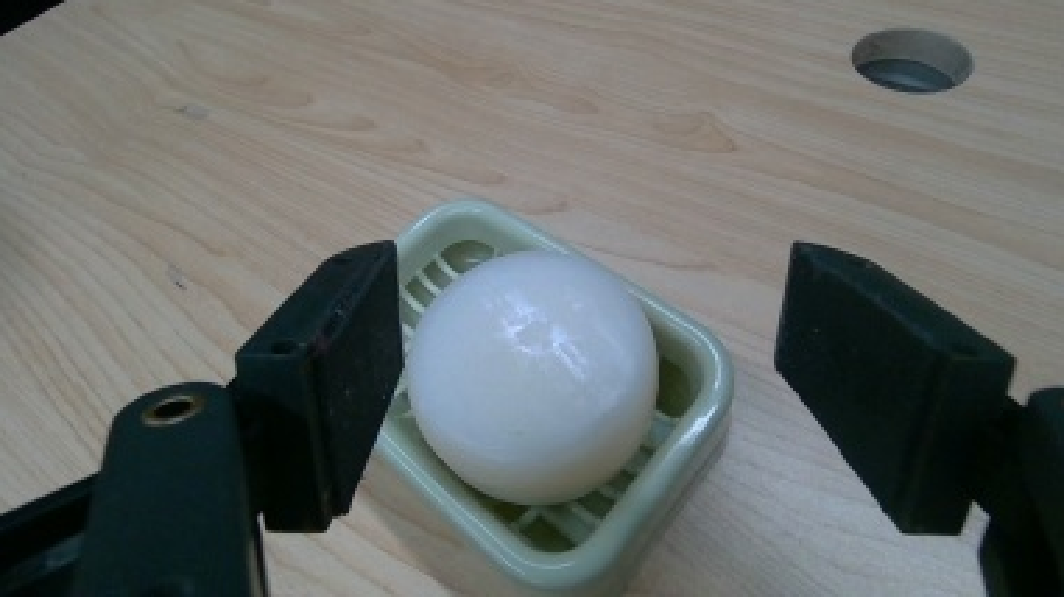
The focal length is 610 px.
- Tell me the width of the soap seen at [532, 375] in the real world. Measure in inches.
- approx. 2.5 inches
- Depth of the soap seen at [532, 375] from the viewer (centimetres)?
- approx. 14.7 centimetres
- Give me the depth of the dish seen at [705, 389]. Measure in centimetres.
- approx. 16.2 centimetres
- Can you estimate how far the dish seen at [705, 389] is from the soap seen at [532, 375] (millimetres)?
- approx. 49 millimetres
